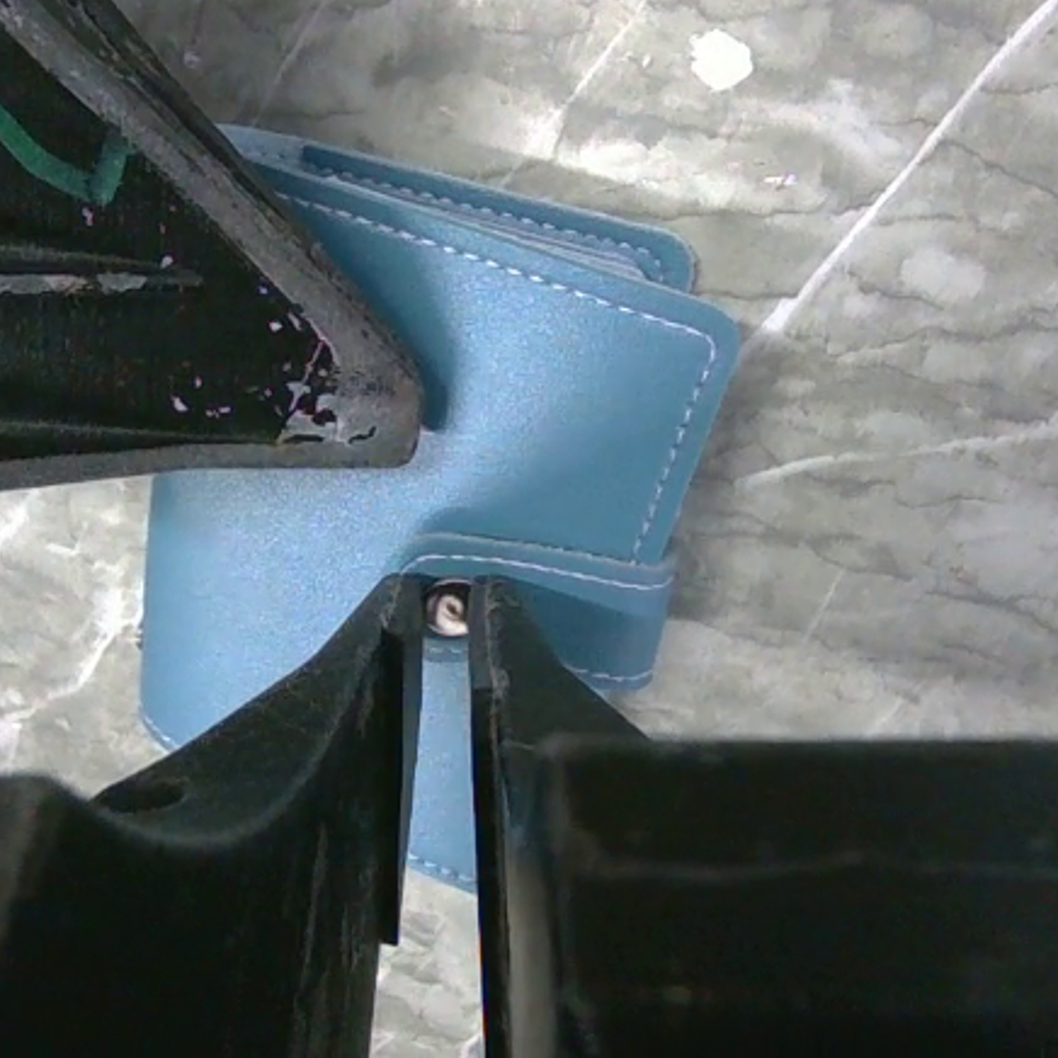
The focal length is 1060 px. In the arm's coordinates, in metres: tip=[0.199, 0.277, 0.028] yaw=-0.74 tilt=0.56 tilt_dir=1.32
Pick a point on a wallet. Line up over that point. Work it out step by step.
Wallet: pixel (571, 353)
Going straight down, the gripper lands at: (455, 590)
Offset right in the picture: about 0.016 m
Offset up in the picture: about 0.036 m
Picture right, in the arm's axes = (cos(yaw), sin(yaw)) = (cos(-0.74), sin(-0.74)) = (0.738, -0.674)
Picture up, in the arm's axes = (-sin(yaw), cos(yaw)) = (0.674, 0.738)
Move = offset right * picture right + offset up * picture up = 0.016 * (0.738, -0.674) + 0.036 * (0.674, 0.738) = (0.036, 0.016) m
Goal = tip + move = (0.199, 0.277) + (0.036, 0.016) = (0.235, 0.293) m
Distance to move = sqrt(0.036^2 + 0.016^2) = 0.039 m
Lined up before the move (within 0.02 m)? 0.039 >= 0.02, so no
